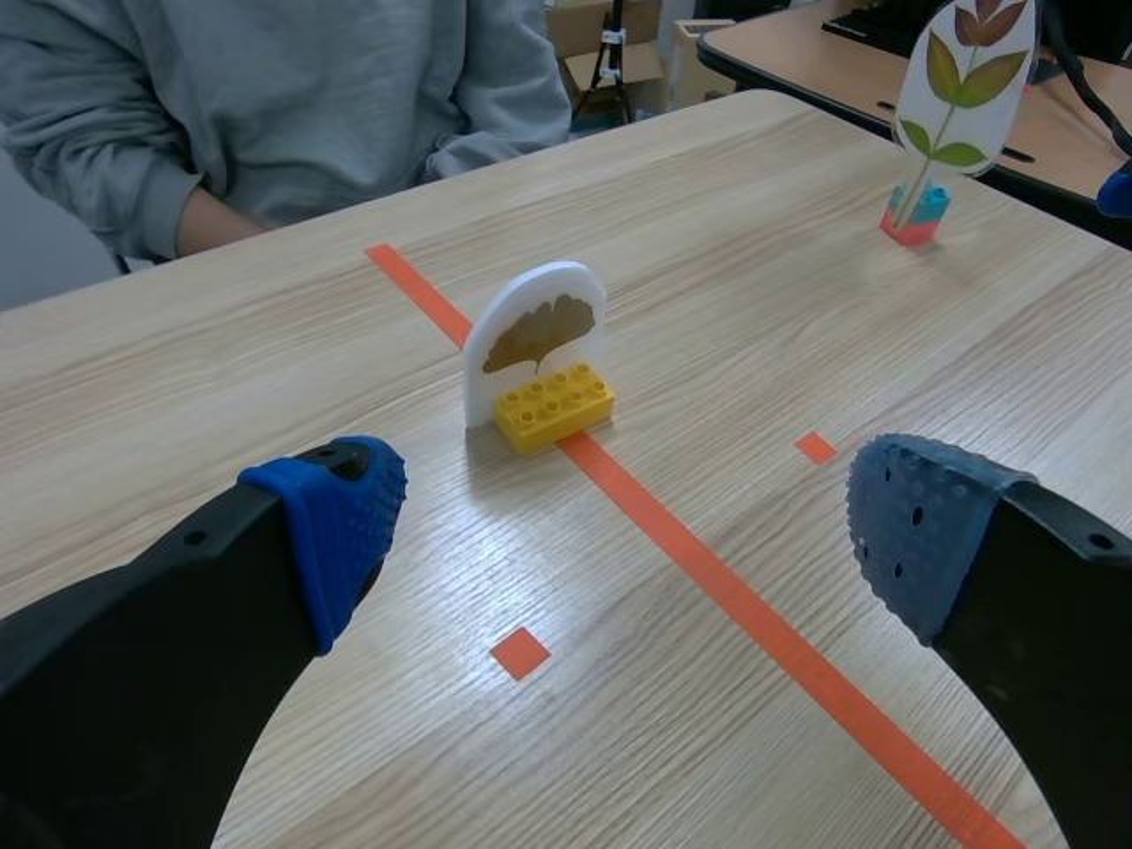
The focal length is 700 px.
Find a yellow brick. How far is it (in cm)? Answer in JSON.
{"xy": [568, 402], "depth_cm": 39.6}
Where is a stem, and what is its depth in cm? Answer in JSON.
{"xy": [913, 193], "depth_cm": 55.9}
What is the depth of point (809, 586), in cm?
35.0
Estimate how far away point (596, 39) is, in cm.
220.4
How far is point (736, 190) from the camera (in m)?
0.628
